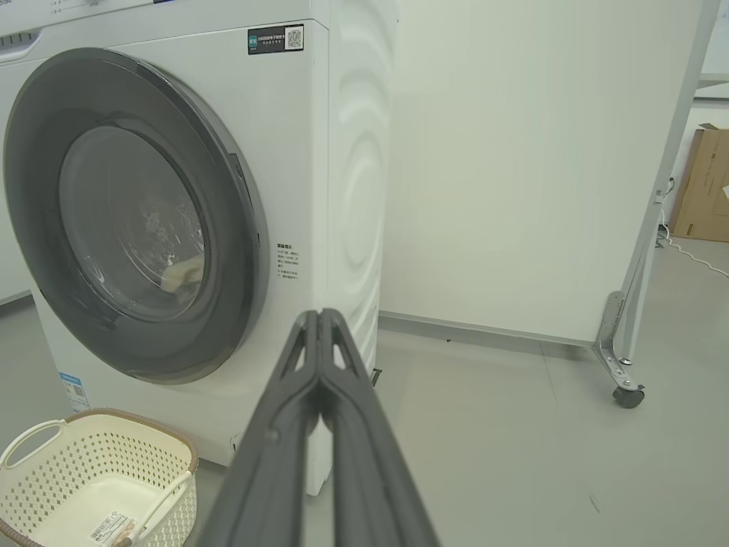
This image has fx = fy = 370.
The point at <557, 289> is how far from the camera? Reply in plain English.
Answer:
Seen from the camera, the point at <557, 289> lies at a depth of 1.118 meters.
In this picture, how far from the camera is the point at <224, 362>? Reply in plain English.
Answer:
Seen from the camera, the point at <224, 362> lies at a depth of 0.578 meters.
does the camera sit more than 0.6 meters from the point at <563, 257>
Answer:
yes
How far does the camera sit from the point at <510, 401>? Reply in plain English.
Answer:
The camera is separated from the point at <510, 401> by 0.988 meters.
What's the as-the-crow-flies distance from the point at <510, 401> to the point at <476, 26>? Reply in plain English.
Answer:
The point at <510, 401> and the point at <476, 26> sit about 0.932 meters from each other.
